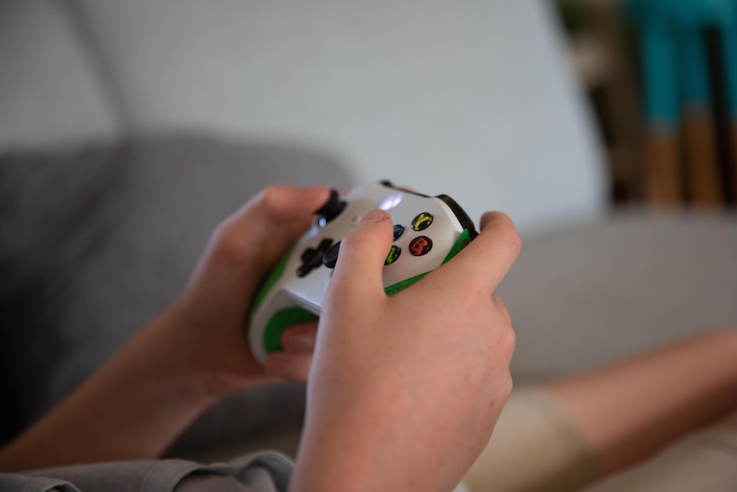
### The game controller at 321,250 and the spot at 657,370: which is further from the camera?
The spot at 657,370 is the farther one.

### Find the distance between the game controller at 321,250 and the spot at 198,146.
approx 264 millimeters

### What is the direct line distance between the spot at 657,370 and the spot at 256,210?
Roughly 319 millimeters in a straight line.

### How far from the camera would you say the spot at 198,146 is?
Maybe 700 millimeters.

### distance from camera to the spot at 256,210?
Maybe 504 millimeters.

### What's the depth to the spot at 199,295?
I'd estimate 533 millimeters.

